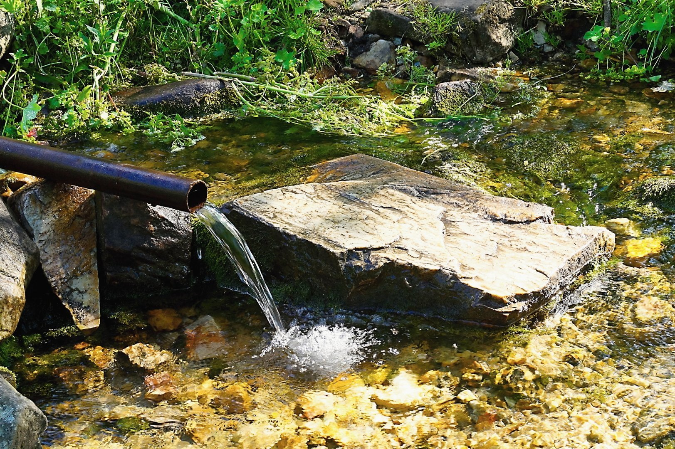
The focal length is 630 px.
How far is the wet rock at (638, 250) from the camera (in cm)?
355.3
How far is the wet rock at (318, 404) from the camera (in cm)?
271.5
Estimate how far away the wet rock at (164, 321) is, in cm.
334.0
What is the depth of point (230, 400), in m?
2.75
